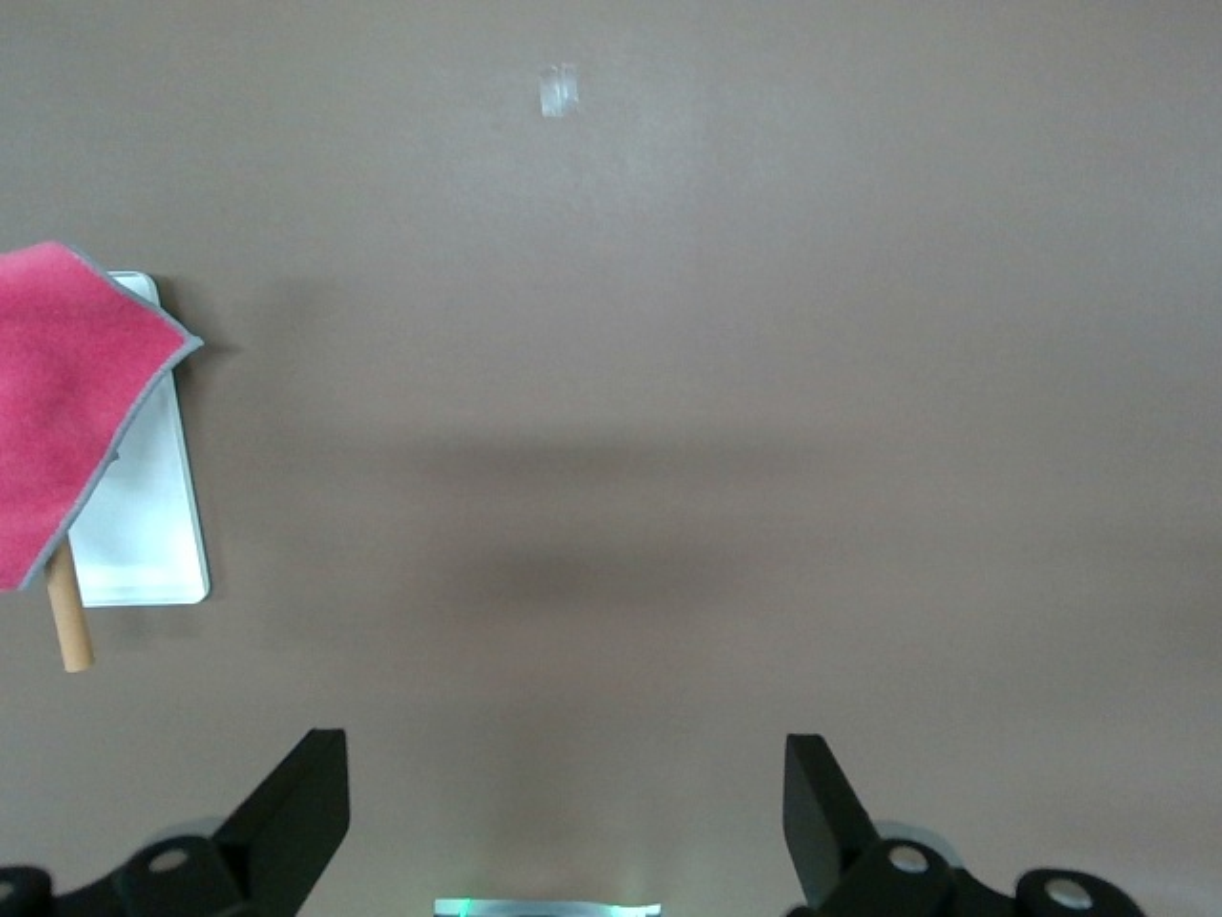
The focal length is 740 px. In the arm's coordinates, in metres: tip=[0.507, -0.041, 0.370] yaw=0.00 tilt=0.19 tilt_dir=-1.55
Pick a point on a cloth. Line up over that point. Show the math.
Cloth: at (86, 348)
Where the gripper would land: (599, 408)
Error right in the picture ≈ -0.301 m
Error up in the picture ≈ 0.057 m
Picture right, in the arm's axes = (cos(yaw), sin(yaw)) = (cos(0.00), sin(0.00)) = (1.000, 0.000)
Picture up, in the arm's axes = (-sin(yaw), cos(yaw)) = (0.000, 1.000)
Move = error right × picture right + error up × picture up = -0.301 × (1.000, 0.000) + 0.057 × (0.000, 1.000) = (-0.301, 0.057) m
Target = tip + move = (0.507, -0.041) + (-0.301, 0.057) = (0.206, 0.016) m
Distance to move = √((-0.301)² + 0.057²) = 0.306 m
Lined up before moving (within 0.02 m)? 0.306 ≥ 0.02, so no
